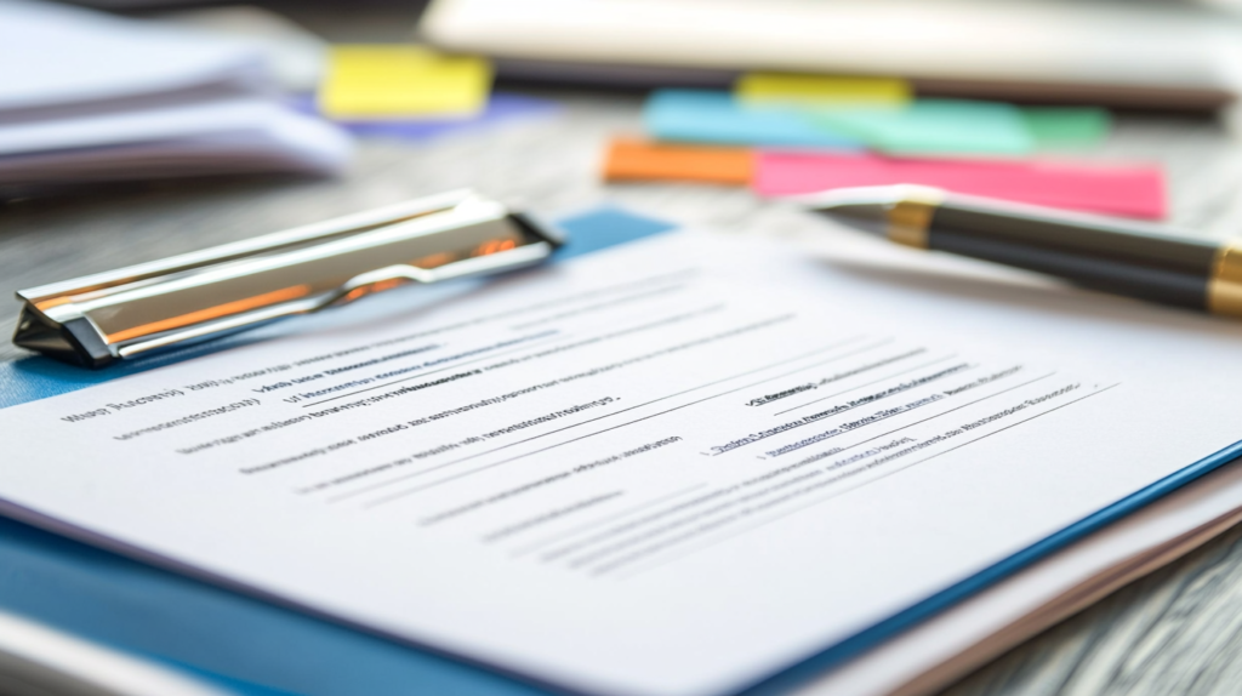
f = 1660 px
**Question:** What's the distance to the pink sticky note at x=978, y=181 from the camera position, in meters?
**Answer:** 0.396

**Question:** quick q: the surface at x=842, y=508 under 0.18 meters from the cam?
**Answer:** Nope.

